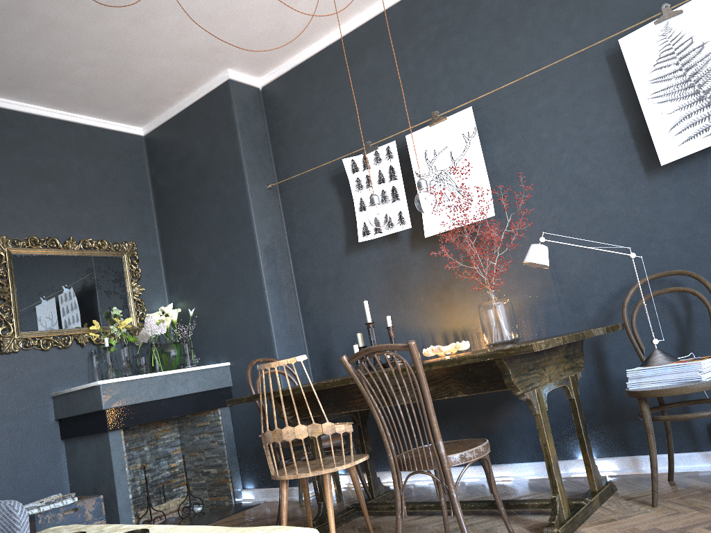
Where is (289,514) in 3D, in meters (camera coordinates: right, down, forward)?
(-0.38, 1.39, 3.58)

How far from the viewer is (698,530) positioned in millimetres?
2084

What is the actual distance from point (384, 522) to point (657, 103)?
2.38 metres

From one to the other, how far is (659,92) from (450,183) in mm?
1148

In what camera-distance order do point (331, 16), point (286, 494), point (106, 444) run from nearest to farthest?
point (286, 494) < point (106, 444) < point (331, 16)

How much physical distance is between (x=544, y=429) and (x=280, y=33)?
303 cm

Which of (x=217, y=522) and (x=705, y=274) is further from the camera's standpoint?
(x=217, y=522)

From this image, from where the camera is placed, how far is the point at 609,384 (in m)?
3.09

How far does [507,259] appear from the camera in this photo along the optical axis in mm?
3428

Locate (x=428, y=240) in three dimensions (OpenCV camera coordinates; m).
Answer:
(0.45, -0.22, 3.74)

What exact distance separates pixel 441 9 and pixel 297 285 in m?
2.04

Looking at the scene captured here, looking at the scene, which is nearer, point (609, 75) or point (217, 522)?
point (609, 75)

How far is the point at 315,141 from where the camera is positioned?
4310 millimetres

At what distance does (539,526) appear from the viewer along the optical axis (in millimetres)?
2464

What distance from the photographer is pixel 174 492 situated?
176 inches

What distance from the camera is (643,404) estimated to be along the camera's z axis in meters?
2.47

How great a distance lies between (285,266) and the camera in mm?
4397

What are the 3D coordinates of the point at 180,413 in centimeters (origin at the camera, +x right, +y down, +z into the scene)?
(-115, 90, 405)

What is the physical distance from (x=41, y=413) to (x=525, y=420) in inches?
118

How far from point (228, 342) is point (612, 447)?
260 centimetres

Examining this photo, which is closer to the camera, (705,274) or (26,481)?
(705,274)

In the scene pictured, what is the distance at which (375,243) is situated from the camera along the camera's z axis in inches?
157

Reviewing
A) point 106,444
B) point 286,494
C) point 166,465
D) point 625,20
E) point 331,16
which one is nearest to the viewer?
point 286,494
